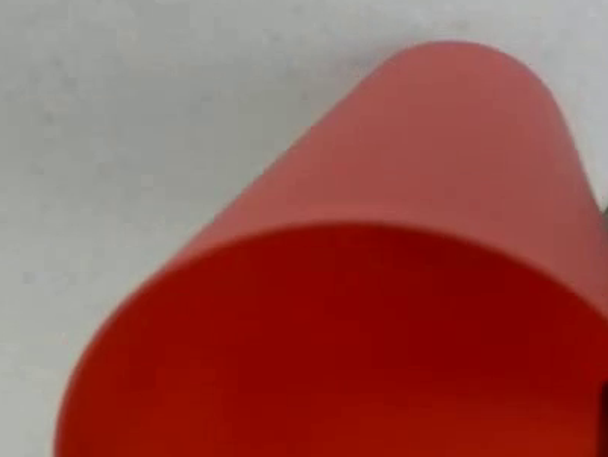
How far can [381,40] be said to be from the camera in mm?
294

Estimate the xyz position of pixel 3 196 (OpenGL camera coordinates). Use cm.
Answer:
(-8.5, 0.8, -34.1)

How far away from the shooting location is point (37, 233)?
1.123ft

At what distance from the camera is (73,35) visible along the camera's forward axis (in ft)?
1.038

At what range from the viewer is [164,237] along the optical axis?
333 millimetres

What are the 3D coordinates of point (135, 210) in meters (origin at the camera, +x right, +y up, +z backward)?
(-0.047, 0.005, -0.331)

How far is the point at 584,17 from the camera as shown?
0.278 m

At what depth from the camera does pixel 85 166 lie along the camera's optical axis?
0.330m

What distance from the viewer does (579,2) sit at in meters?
0.276

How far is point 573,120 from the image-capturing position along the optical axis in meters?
0.287

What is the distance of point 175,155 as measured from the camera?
0.321 metres
